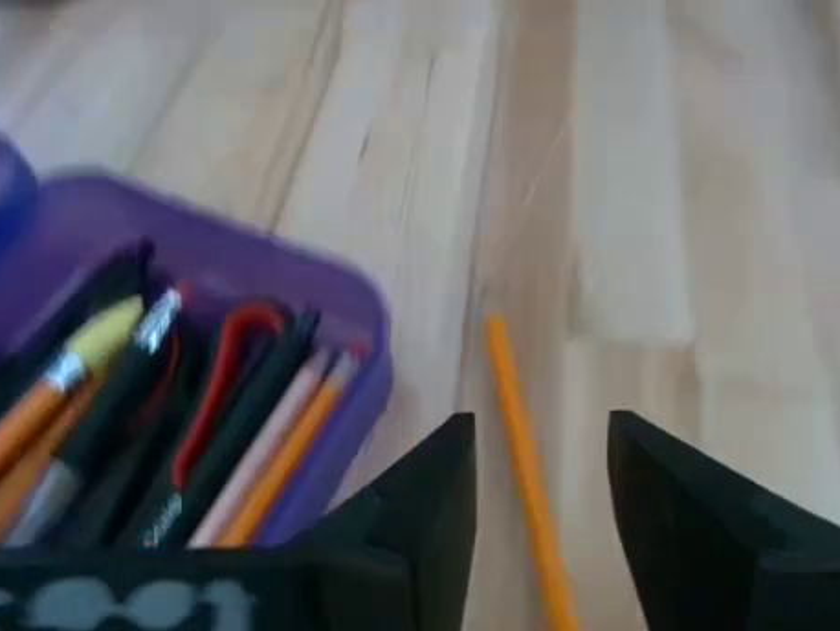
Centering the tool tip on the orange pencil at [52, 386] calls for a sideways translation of 5.3 inches left.
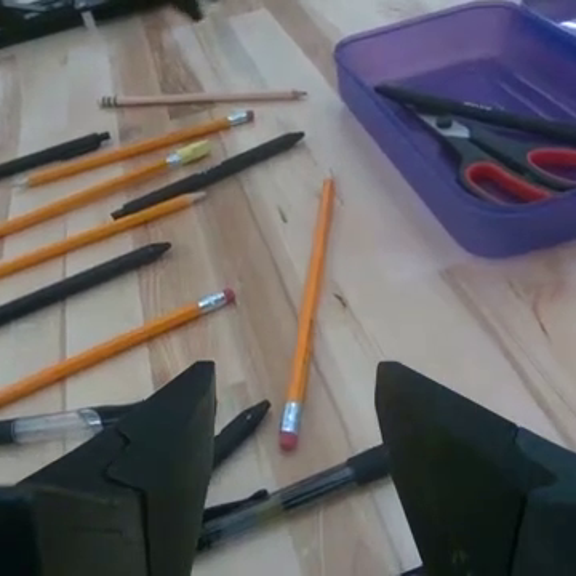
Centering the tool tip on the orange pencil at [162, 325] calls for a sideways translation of 2.2 inches left.
